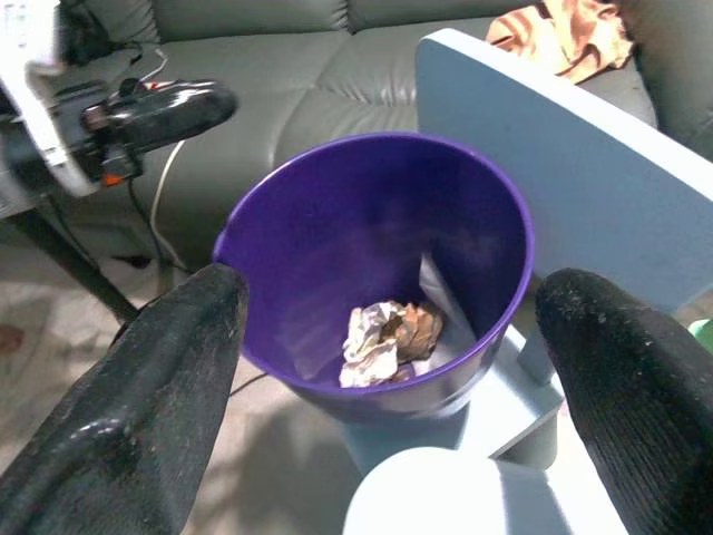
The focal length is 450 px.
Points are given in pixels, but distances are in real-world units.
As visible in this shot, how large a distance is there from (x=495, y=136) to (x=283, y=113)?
470 millimetres

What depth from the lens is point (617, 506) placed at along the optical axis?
7.4 cm

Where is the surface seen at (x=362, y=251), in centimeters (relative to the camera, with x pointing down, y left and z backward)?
(-1.2, -1.0, -58.4)

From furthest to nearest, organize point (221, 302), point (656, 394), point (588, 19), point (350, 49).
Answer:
1. point (350, 49)
2. point (588, 19)
3. point (221, 302)
4. point (656, 394)

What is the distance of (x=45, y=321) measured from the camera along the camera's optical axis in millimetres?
1174

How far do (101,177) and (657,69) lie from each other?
709mm

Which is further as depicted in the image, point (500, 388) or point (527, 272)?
point (500, 388)

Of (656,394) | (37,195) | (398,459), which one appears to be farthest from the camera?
(37,195)

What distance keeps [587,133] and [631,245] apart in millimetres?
97

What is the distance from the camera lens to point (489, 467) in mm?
122

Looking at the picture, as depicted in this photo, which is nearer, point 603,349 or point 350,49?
point 603,349

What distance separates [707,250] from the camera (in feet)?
1.020

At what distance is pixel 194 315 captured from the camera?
0.073m

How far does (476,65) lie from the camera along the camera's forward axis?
43.5cm

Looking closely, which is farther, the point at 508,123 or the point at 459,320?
the point at 459,320

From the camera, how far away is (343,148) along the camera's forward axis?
48.2 centimetres

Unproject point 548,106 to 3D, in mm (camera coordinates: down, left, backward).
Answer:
(-130, -163, -382)

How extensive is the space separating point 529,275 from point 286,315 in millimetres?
296

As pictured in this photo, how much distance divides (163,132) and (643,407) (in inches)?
11.23

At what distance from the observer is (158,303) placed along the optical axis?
7.6 cm

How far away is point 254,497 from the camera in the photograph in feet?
2.767

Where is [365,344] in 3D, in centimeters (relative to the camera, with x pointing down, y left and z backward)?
(11.5, -1.5, -62.1)

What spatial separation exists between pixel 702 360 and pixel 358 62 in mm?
905
